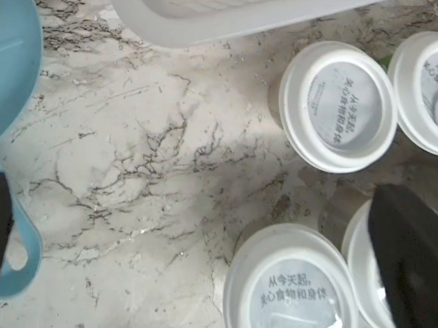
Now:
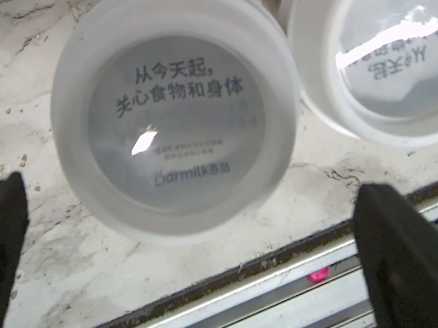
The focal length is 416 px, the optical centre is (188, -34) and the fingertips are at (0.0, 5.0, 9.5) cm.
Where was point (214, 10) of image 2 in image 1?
[311, 247]
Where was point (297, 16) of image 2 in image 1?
[352, 253]
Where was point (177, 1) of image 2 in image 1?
[294, 240]
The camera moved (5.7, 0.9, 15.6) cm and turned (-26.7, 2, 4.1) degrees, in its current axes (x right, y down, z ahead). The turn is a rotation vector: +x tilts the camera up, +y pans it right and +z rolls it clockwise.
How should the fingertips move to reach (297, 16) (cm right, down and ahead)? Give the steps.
Same point in image 1: (352, 253)
Lens distortion: small, but non-square pixels can throw off triangulation
Depth by eye ≈ 10.8 cm
Right of the camera = (x - centre x) * depth / focal length = (297 - 188) * 10.8 / 416 = 2.8 cm
Down from the camera = (y - centre y) * depth / focal length = (16 - (-34)) * 10.8 / 416 = 1.3 cm
From the fingertips = (right, down, depth) - fingertips = (2.8, 1.3, 10.8) - (0.0, 5.0, 9.5) = (2.8, -3.7, 1.3) cm
If I closed now, would that point be between the fingertips? no
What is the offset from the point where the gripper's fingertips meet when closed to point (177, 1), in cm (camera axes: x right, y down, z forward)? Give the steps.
Same point in image 1: (294, 240)
Lens distortion: small
With the camera's turn undone = (294, 240) rotated by (26.7, -2, -4.1) degrees = (273, 8)
Shift in x = 273 - 177 = 96 px
Pixels from centre = 273 - 188 = 85 px
Depth = (focal length * move right - pixels from centre * move ahead) / shift = (416 * 5.7 - 85 * 15.6) / 96 = (2371.2 - 1326) / 96 = 1045.2 / 96 = 10.9 cm
Right of the camera = (x - centre x) * depth / focal length = (177 - 188) * 10.9 / 416 = -0.3 cm
Down from the camera = (y - centre y) * depth / focal length = (1 - (-34)) * 10.9 / 416 = 0.9 cm
From the fingertips = (right, down, depth) - fingertips = (-0.3, 0.9, 10.9) - (0.0, 5.0, 9.5) = (-0.3, -4.1, 1.4) cm
If I closed now, would that point be between the fingertips? no
